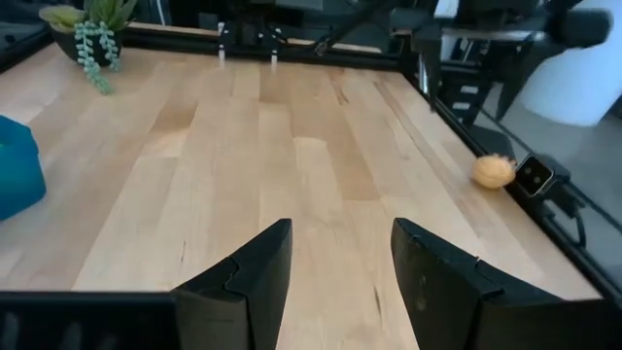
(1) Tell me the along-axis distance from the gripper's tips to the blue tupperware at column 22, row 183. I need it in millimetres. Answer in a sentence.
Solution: Only counting the approach direction, the blue tupperware at column 22, row 183 is forward of the fingertip plane by 157 mm.
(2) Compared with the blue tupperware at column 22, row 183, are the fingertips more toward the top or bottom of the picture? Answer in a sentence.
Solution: The fingertips are closer to the bottom edge than the blue tupperware at column 22, row 183.
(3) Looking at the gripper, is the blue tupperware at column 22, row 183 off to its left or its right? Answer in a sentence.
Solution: Relative to the gripper, the blue tupperware at column 22, row 183 is on the left.
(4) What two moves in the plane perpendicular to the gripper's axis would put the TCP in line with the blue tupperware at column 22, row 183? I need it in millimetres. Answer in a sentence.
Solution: The in-plane displacement from the gripper axis to the blue tupperware at column 22, row 183 amounts to 266 mm to the left and 42 mm down.
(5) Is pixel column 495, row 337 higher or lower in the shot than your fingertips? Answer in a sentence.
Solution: Pixel column 495, row 337 is lower in the shot.
